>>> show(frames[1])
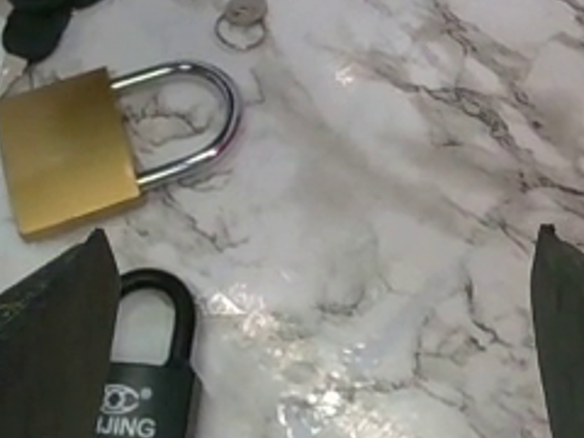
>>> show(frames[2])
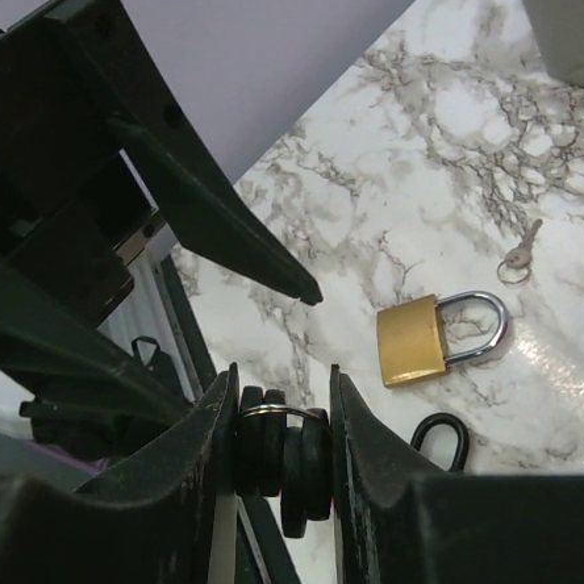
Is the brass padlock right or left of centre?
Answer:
Right.
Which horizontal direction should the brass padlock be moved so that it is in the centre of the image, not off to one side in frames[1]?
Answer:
Right.
